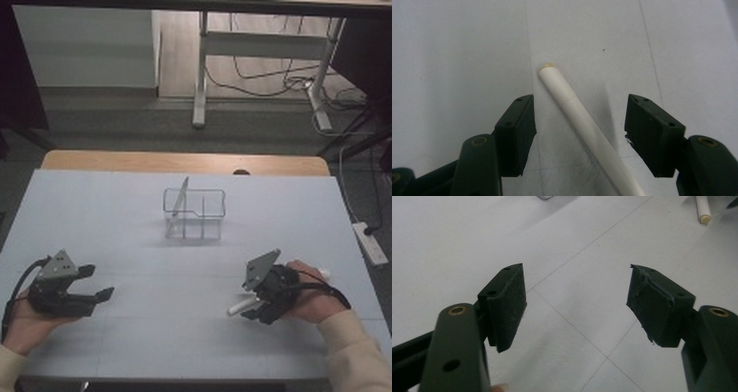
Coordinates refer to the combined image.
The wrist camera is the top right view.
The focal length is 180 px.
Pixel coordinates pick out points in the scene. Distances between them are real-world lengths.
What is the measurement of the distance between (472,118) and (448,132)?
0.057 feet

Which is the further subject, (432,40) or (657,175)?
(432,40)

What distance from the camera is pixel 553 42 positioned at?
131 mm

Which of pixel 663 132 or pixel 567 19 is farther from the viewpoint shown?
pixel 567 19

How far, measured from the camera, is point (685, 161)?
64mm

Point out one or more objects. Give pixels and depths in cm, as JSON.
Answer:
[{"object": "white pen", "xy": [584, 122], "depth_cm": 11.2}]

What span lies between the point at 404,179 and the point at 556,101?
0.281ft

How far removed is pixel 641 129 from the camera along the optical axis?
0.083 metres

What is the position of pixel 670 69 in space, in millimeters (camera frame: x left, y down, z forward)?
(-81, -21, 135)

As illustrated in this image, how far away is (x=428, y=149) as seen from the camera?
11.3 cm

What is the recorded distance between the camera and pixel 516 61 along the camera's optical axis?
0.416 ft

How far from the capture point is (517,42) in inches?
5.09

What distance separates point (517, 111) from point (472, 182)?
33 mm

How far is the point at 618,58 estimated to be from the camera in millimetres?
133

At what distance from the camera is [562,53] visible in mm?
131

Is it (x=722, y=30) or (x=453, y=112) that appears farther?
(x=722, y=30)

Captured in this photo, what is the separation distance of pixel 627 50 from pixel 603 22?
28mm

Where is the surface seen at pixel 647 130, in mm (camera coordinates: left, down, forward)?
(-36, 14, 77)
